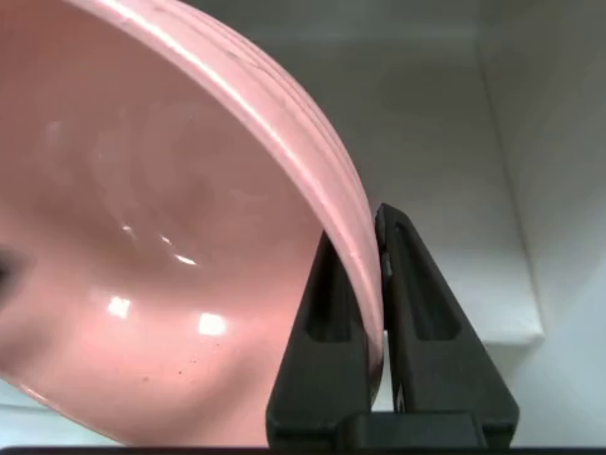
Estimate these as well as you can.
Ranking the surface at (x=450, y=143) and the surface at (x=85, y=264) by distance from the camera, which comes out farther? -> The surface at (x=450, y=143).
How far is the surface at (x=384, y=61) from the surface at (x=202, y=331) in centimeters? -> 47.3 cm.
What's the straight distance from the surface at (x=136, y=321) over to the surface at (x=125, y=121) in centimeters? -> 7.3 cm.
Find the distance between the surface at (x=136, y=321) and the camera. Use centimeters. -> 16.0 cm.
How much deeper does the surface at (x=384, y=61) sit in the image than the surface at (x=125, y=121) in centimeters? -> 39.4 cm.
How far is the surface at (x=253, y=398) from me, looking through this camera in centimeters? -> 14.3 cm.
